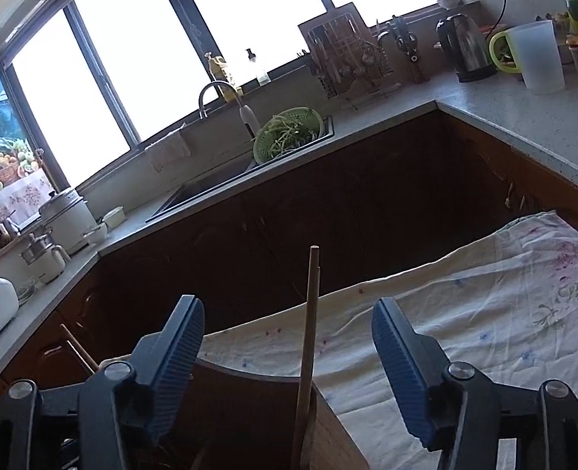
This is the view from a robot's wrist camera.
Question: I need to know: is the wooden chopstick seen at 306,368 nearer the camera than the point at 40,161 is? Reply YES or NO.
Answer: YES

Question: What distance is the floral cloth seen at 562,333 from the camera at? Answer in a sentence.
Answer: Looking through the camera, the floral cloth seen at 562,333 is about 24.8 cm away.

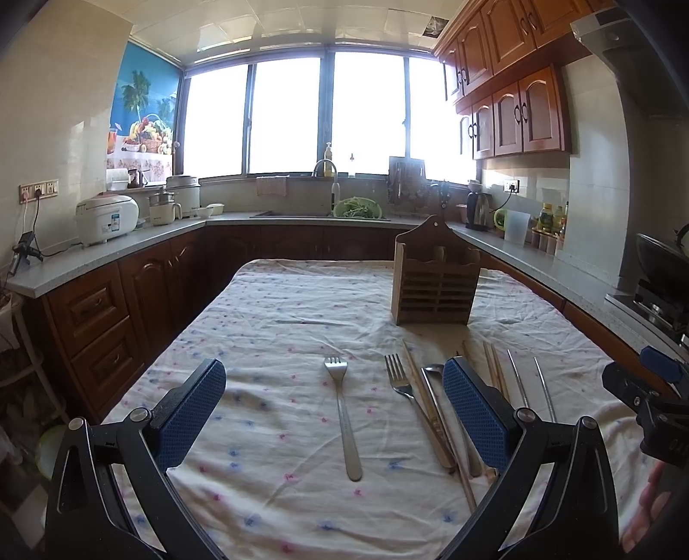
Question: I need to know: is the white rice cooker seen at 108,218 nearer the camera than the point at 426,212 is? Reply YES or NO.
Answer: YES

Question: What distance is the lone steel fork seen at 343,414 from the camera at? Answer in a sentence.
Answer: Looking through the camera, the lone steel fork seen at 343,414 is about 25.5 cm away.

